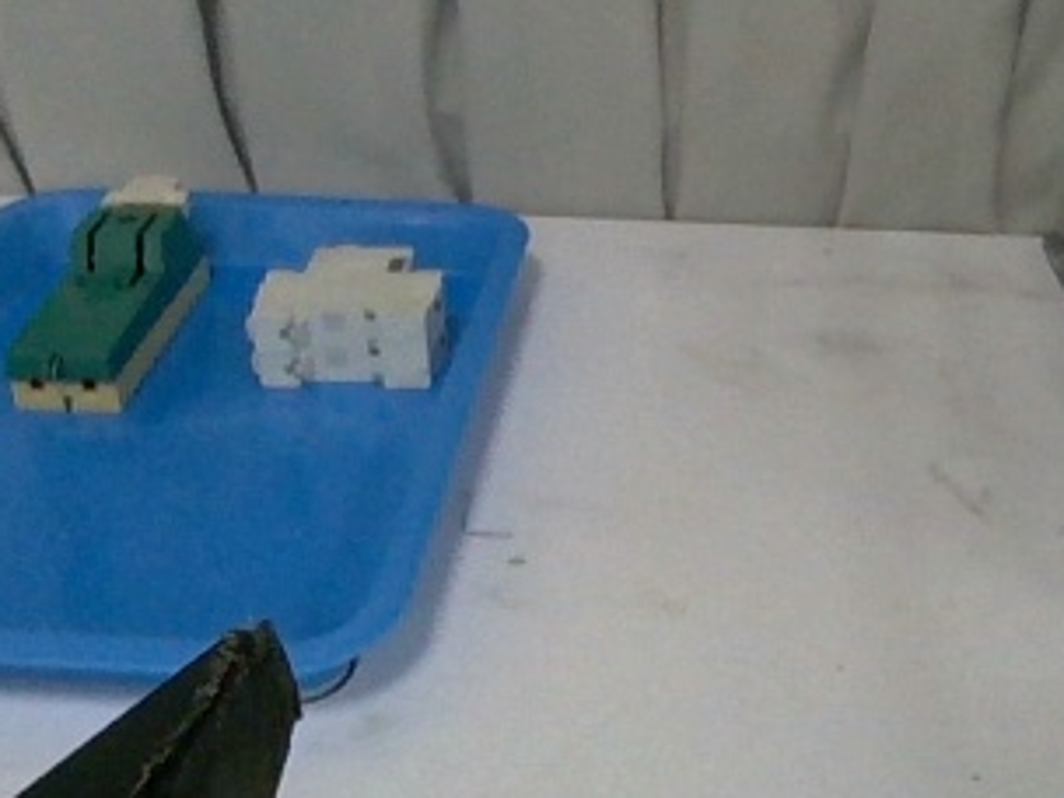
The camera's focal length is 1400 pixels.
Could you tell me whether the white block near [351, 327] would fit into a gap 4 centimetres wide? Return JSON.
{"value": false}
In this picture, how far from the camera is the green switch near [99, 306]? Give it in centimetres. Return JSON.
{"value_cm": 60.4}
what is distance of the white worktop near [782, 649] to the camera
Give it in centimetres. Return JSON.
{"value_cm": 47.8}
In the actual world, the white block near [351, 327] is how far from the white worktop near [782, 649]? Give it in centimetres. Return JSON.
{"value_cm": 23.9}
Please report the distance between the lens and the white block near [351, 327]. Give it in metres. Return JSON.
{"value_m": 0.593}
